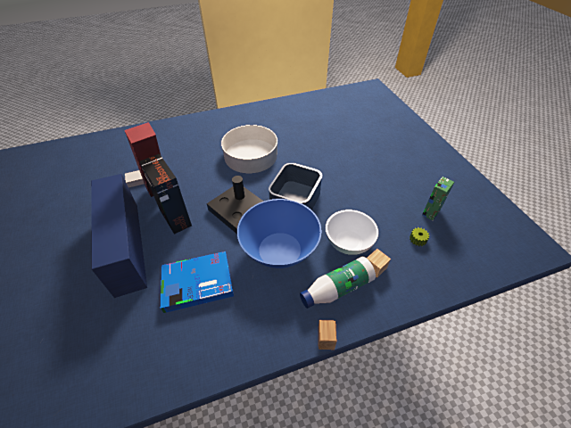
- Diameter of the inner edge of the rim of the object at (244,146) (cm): 14.1 cm
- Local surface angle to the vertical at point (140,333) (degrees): 90°
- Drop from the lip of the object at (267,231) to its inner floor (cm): 6.7 cm
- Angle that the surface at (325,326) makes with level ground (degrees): 1°
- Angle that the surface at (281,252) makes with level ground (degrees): 0°
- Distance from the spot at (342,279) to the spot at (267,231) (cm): 20.2 cm
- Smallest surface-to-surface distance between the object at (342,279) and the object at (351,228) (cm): 1.1 cm
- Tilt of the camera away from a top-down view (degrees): 41°
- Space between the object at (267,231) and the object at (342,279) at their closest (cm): 4.3 cm
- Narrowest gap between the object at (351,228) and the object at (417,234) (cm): 8.1 cm
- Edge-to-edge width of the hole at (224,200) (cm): 2.1 cm
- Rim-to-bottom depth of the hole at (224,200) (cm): 0.4 cm
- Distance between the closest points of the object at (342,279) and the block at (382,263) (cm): 0.9 cm
